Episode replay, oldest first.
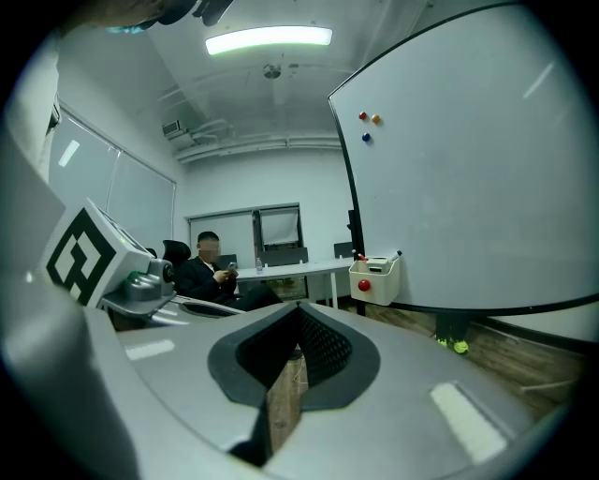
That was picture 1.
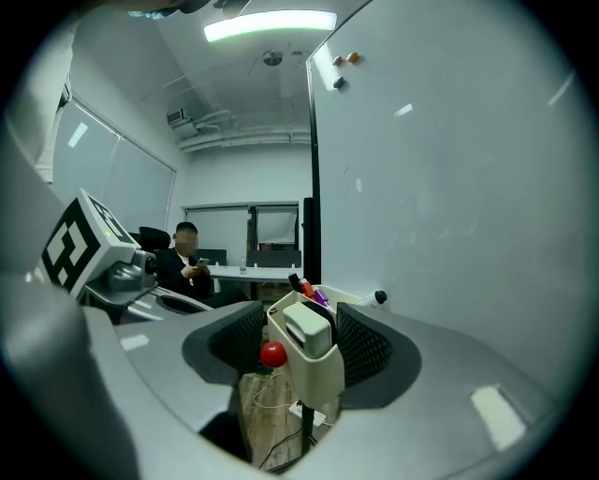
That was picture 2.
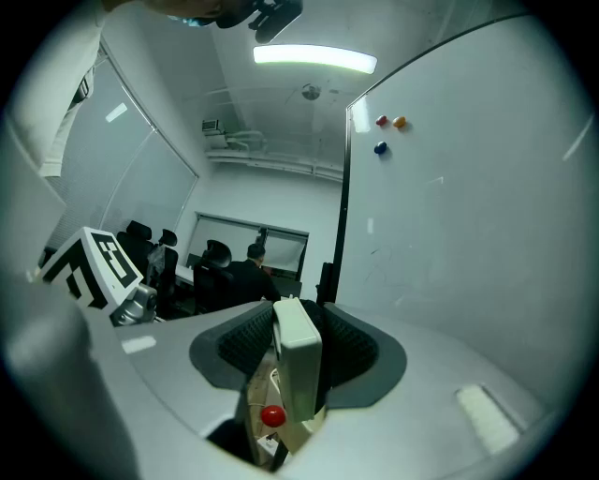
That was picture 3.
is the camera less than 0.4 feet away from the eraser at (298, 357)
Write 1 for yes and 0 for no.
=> 1
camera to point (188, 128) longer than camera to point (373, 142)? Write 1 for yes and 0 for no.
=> 1
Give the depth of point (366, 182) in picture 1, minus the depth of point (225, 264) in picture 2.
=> -5.2 feet
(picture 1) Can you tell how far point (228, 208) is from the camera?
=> Approximately 7.4 feet
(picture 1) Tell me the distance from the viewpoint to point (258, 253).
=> Approximately 7.2 feet
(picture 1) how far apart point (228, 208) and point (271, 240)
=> Approximately 3.1 feet
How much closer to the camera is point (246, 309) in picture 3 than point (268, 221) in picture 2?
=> 7.5 feet
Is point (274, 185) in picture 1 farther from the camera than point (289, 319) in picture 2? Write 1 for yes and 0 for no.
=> 1
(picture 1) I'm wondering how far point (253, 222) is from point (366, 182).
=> Approximately 7.4 feet
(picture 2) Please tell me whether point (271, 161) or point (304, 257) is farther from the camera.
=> Point (271, 161)
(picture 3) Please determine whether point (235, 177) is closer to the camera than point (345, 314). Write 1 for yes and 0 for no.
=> 0
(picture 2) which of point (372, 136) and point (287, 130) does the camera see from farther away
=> Point (287, 130)
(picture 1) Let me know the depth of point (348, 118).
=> Approximately 1.4 feet
